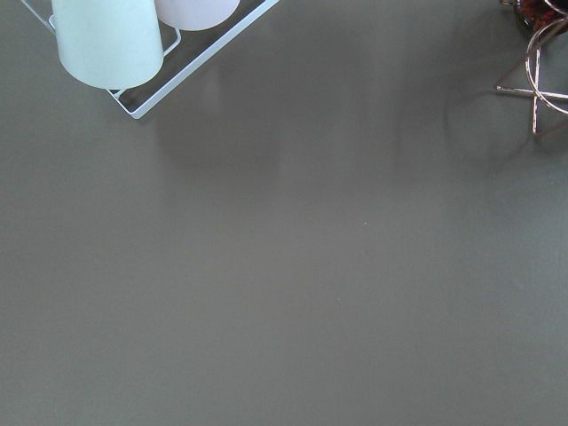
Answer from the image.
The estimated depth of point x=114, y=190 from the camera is 39cm.
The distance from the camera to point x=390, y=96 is 40cm.
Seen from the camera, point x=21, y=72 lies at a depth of 40cm.
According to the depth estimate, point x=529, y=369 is 36cm from the camera.
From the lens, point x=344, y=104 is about 40cm away.
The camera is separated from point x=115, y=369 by 37cm.
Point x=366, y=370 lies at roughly 36cm from the camera.
